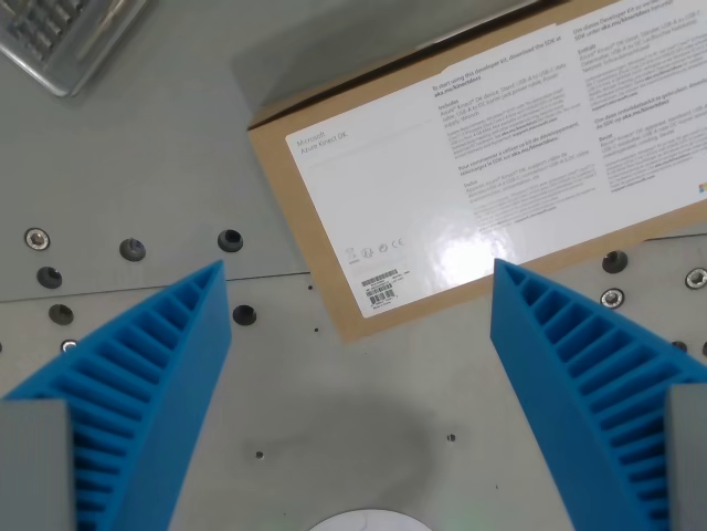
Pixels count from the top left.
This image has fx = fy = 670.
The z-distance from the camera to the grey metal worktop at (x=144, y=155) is 45 cm.
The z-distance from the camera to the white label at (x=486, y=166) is 39 cm.
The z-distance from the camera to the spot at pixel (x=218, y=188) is 46 cm.
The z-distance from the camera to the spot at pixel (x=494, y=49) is 37 cm.
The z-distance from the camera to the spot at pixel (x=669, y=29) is 36 cm.
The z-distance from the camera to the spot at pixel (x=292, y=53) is 42 cm.
